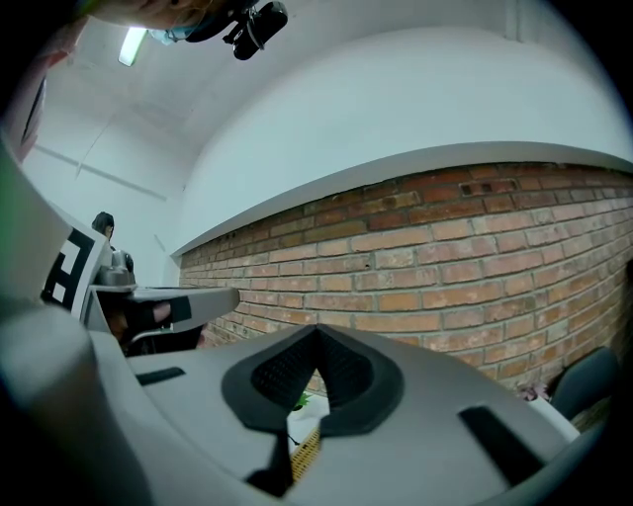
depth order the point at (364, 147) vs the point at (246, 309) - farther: The point at (246, 309)
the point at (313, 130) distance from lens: 44.1 centimeters
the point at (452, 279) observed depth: 29.5 centimeters
